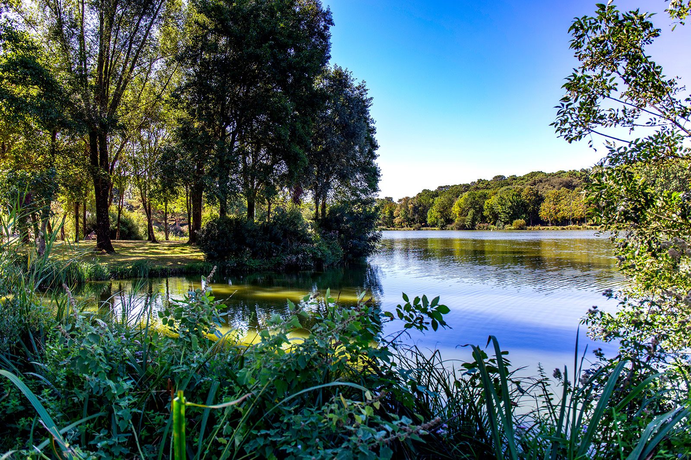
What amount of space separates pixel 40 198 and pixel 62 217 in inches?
373

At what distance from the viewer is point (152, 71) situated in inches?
723

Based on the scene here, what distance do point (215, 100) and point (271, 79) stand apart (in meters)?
2.51

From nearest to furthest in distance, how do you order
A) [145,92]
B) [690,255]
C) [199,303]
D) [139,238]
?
1. [690,255]
2. [199,303]
3. [145,92]
4. [139,238]

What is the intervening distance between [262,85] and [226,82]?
1.57 meters

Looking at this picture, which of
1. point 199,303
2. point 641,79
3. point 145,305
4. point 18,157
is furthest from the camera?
point 18,157

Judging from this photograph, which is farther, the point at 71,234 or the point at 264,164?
the point at 264,164

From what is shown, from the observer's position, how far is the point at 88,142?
16.6 meters

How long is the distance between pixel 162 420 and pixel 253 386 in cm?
51

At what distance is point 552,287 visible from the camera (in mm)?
10648

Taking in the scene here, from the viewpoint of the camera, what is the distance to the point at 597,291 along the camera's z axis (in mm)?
9070

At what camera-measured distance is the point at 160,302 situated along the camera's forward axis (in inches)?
328

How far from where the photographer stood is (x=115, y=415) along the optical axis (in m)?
1.55

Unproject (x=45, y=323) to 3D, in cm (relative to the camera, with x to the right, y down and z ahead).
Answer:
(-214, 67, 253)

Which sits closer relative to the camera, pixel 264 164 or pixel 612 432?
pixel 612 432

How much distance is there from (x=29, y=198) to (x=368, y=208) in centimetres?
1682

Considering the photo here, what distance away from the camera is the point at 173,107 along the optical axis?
49.2 ft

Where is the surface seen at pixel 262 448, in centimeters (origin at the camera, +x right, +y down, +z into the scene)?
(-33, 87, 141)

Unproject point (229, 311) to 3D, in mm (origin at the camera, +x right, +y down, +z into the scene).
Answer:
(-2674, 1899, 8219)

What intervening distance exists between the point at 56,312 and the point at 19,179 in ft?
25.2

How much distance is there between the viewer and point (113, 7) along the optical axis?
47.7 feet

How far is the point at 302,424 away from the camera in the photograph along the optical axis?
1235 millimetres

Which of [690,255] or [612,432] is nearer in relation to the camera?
[690,255]
